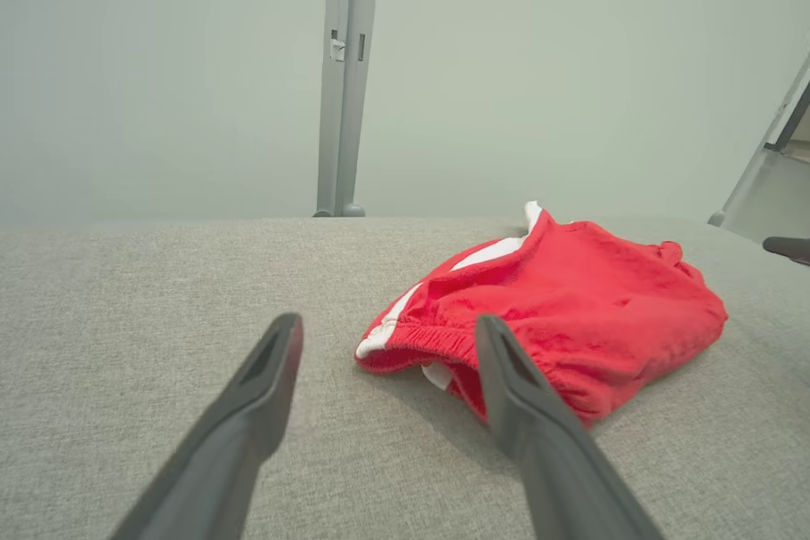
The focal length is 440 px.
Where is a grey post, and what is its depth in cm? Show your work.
Position in the image: (339, 104)
Opposite edges: (321, 105), (363, 108)
Apparent size = √((363 - 321)² + (108 - 105)²) = 42 px
True size ≈ 6.7 cm
Distance = focal length · true size / apparent size = 440 · 6.7 / 42 = 70.2 cm
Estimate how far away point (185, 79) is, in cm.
57.4
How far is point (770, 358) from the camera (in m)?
0.31
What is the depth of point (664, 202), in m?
0.99
